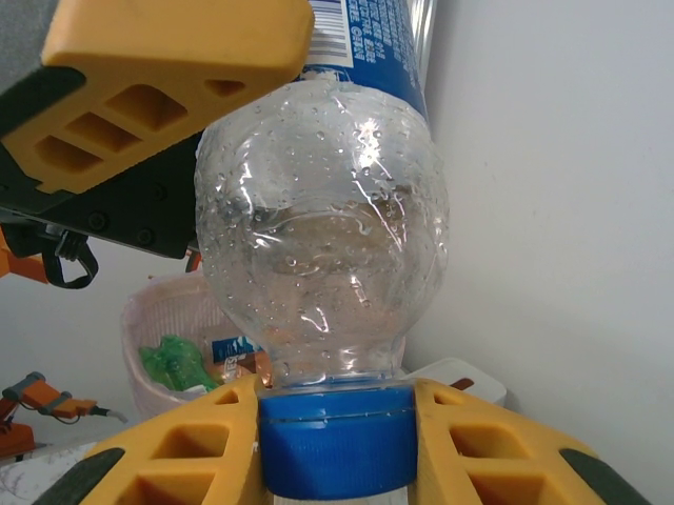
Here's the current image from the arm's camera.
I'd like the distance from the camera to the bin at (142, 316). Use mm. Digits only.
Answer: 404
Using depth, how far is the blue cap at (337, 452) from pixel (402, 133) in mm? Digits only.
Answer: 60
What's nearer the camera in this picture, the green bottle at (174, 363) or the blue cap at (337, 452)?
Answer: blue cap
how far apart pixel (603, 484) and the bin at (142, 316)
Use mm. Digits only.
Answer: 418
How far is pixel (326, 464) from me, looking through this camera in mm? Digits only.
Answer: 66
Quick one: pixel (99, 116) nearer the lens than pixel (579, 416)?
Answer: Yep
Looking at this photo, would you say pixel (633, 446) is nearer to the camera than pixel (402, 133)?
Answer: Nope
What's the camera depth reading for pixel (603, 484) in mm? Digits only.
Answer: 54
